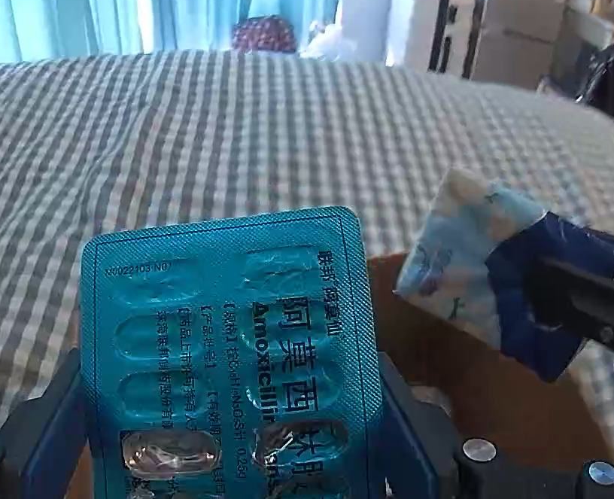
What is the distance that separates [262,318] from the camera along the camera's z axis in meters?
0.102

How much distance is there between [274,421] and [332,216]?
49mm

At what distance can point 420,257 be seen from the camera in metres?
0.161

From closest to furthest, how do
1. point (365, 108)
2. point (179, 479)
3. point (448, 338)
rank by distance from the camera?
point (179, 479), point (448, 338), point (365, 108)

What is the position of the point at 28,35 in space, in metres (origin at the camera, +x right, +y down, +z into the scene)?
(-0.694, -0.556, 0.935)

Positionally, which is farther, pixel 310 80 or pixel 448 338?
pixel 310 80

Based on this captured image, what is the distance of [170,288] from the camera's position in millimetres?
103

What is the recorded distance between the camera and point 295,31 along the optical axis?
2083 millimetres

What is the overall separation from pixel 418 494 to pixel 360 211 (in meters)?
0.329

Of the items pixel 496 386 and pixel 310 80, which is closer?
pixel 496 386

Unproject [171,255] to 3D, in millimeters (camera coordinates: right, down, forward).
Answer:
(-32, 1, 106)

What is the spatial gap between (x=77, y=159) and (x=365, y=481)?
412 mm

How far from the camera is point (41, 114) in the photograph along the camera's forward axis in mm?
455

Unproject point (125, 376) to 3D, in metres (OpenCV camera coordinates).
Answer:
(-0.040, 0.029, 0.096)

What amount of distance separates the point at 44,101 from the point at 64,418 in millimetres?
518

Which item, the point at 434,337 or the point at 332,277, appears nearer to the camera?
the point at 332,277

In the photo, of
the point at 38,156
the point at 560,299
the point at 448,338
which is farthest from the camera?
the point at 38,156

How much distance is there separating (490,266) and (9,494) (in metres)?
0.147

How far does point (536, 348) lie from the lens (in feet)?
0.472

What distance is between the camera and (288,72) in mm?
532

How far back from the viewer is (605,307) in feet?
0.374

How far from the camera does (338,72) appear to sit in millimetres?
535

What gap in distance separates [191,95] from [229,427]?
46.1cm
